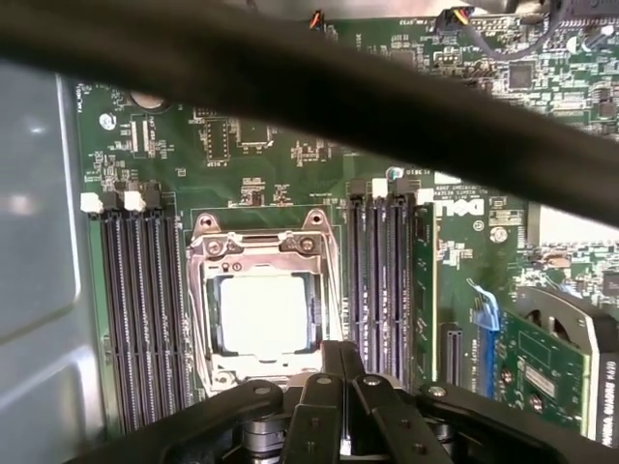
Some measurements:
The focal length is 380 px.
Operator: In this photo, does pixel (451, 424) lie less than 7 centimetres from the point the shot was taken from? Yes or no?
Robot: No.
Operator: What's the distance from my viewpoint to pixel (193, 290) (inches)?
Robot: Maybe 7.6 inches.
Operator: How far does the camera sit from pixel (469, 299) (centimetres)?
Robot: Its depth is about 19.8 centimetres.
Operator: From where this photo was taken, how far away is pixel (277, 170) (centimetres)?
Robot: Close to 19.0 centimetres.
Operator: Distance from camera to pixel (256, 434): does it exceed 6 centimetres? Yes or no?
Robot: Yes.
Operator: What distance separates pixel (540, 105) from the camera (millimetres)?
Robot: Somewhere near 190 millimetres.
